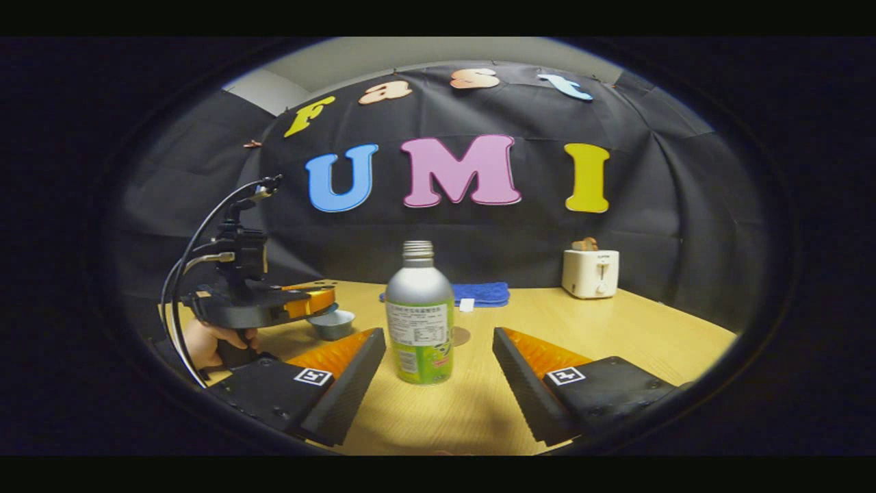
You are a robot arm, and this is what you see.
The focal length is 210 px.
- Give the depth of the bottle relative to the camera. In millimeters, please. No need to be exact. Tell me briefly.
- Roughly 182 millimetres from the viewpoint.
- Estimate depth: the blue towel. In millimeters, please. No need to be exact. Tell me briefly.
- I'd estimate 547 millimetres.
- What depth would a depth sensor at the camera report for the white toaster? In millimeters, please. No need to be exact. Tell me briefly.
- Approximately 440 millimetres.
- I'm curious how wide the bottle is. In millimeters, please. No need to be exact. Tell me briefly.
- Somewhere near 64 millimetres.
